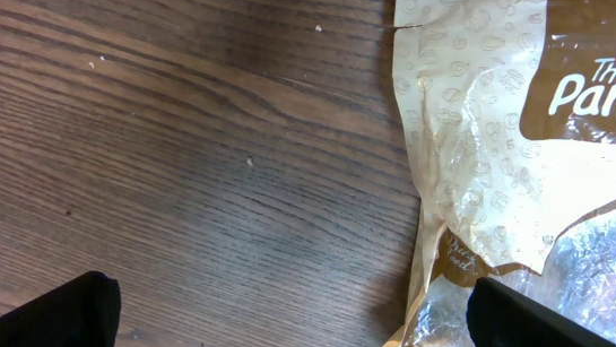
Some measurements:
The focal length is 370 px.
Prompt: What's the camera's distance to the spot at pixel <535, 219>?
Response: 13.2 cm

Prompt: Do you think the spot at pixel <607, 344> or the spot at pixel <11, 5> is closer to the camera?
Response: the spot at pixel <607, 344>

Prompt: What's the difference between how far the spot at pixel <124, 140> is and how far the spot at pixel <474, 27> is from the camera?
Response: 4.5 cm

